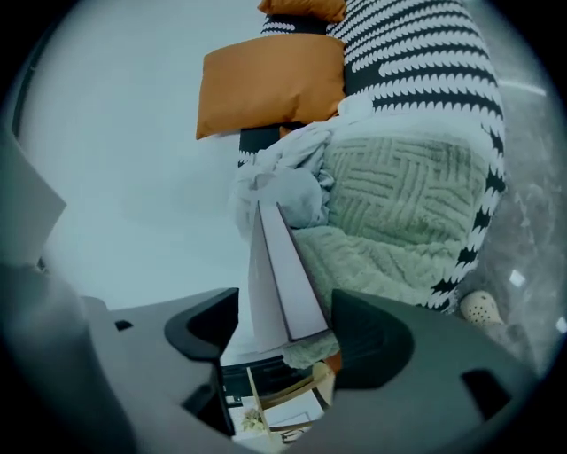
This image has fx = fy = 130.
### Need depth of the point at (x=355, y=136) from the camera. Use cm. Just the number.
20.7

### Estimate the extra distance from the camera to the point at (x=211, y=239) compared with the point at (x=261, y=188). Use cm. Just the number.
32.8

### how much behind the point at (x=329, y=113) is the point at (x=189, y=124)
Use cm. Just the number.
8.5

### Roughly how much farther back than the point at (x=360, y=159) is the point at (x=184, y=203)? Use cm. Just the number.
29.5

### Based on this photo, what's the distance between the point at (x=261, y=188) and the point at (x=184, y=203)? Use cm. Just the number.
43.6

### Next, the distance between the point at (x=211, y=239) and the point at (x=329, y=113). Use cm. Just the number.
68.1

